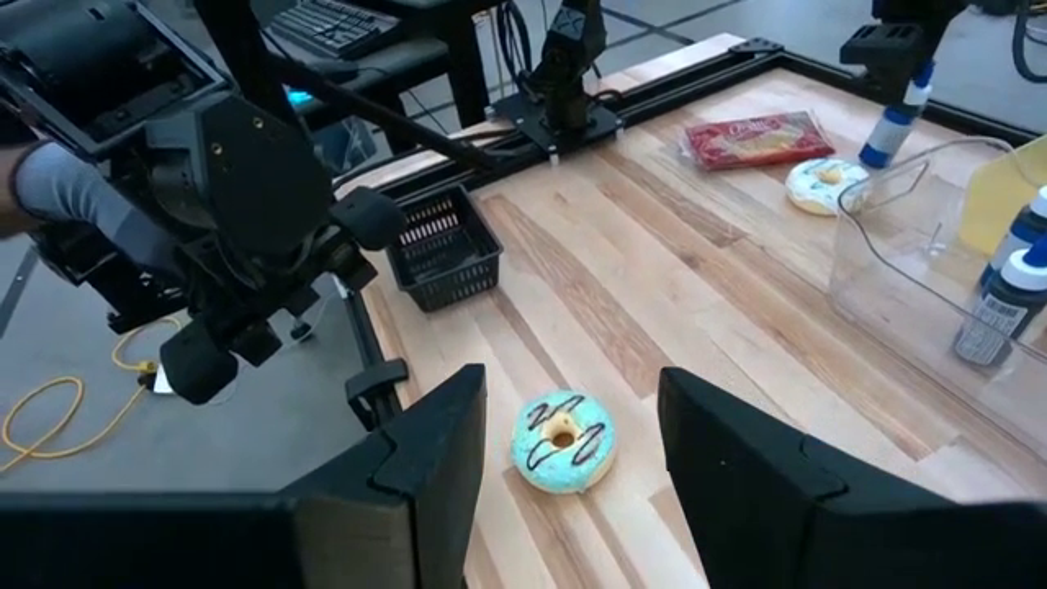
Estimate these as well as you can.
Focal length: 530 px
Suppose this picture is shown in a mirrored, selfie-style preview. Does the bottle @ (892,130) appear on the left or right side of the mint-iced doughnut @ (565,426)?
left
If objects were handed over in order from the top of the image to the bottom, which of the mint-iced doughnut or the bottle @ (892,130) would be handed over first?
the bottle
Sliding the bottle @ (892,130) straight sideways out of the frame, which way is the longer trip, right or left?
left
